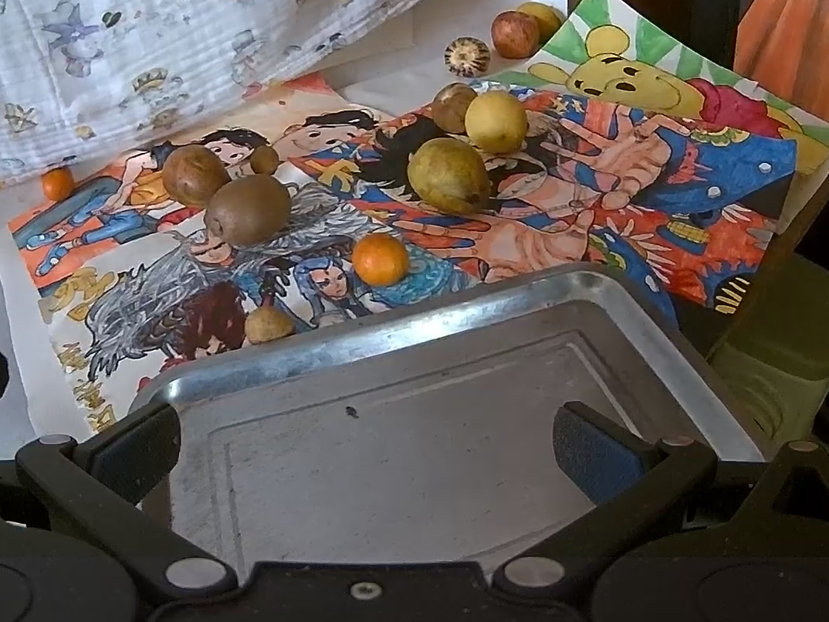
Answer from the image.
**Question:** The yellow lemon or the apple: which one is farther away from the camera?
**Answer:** The apple is the farther one.

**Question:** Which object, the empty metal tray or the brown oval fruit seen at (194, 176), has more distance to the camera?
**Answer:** That would be the brown oval fruit.

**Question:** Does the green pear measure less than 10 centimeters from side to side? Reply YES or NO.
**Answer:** YES

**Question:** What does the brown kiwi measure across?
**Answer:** roughly 6.5 centimeters

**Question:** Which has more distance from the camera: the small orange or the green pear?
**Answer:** The small orange, it's more distant.

